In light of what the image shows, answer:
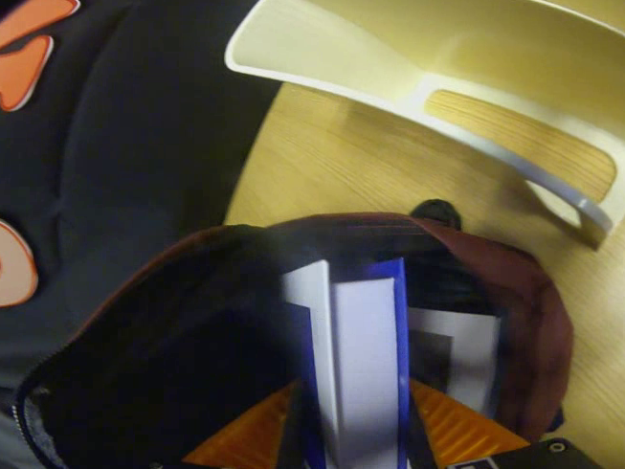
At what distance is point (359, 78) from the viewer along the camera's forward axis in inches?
8.37

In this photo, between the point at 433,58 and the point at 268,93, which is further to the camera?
the point at 268,93

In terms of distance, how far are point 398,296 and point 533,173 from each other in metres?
0.065

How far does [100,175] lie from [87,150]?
0.050m

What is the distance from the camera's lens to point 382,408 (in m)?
0.093

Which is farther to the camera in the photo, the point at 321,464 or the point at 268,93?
the point at 268,93

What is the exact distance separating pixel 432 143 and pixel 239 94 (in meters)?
0.320

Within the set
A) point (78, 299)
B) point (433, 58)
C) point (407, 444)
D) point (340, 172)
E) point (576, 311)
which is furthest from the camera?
point (78, 299)

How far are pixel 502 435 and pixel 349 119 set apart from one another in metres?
0.355

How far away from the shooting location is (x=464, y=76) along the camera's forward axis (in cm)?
21.8

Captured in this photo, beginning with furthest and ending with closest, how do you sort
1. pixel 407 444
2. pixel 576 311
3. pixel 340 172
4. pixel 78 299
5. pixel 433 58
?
pixel 78 299 > pixel 340 172 > pixel 433 58 > pixel 576 311 > pixel 407 444

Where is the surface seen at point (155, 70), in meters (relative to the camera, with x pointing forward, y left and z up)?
(0.311, 0.209, 0.252)

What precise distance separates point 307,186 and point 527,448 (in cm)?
36.6

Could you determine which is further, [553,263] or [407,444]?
[553,263]

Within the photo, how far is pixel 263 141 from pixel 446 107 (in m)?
0.326

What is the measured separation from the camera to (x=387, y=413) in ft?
0.304

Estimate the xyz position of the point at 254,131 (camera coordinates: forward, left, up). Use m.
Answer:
(0.495, 0.101, 0.202)

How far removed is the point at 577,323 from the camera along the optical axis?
0.164 m

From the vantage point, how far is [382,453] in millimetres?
88

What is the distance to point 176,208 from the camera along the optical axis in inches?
19.04

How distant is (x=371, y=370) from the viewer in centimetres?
9.5

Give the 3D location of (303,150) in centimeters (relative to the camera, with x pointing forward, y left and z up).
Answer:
(39.7, 1.3, 12.7)

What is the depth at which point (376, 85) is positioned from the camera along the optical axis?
0.735 feet
